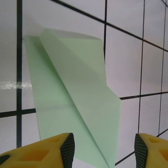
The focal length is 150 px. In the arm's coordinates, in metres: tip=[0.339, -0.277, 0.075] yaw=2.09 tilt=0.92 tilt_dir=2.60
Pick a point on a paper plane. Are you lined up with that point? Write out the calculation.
Paper plane: pixel (73, 97)
Where the gripper would land if lowered straight down: (50, 119)
Error right in the image ≈ 0.028 m
Error up in the image ≈ 0.019 m
Image right, in the arm's axes = (cos(yaw), sin(yaw)) = (cos(2.09), sin(2.09)) = (-0.496, 0.868)
Image up, in the arm's axes = (-sin(yaw), cos(yaw)) = (-0.868, -0.496)
Move = error right * image right + error up * image up = 0.028 * (-0.496, 0.868) + 0.019 * (-0.868, -0.496) = (-0.030, 0.015) m
Target = tip + move = (0.339, -0.277) + (-0.030, 0.015) = (0.309, -0.262) m
Distance to move = sqrt((-0.030)^2 + 0.015^2) = 0.034 m
Lined up (within 0.02 m)? 0.034 >= 0.02, so no
